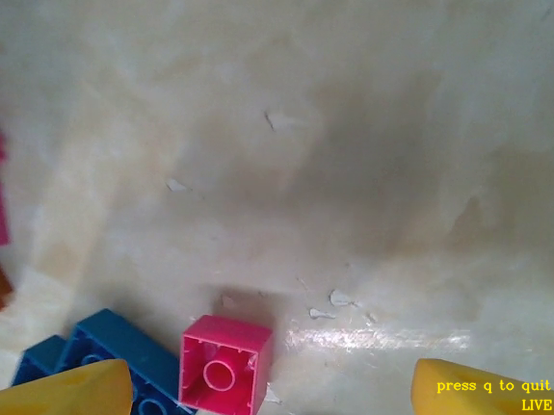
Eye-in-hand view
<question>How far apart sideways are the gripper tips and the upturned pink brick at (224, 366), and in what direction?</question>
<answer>My estimate is 19 mm to the left.</answer>
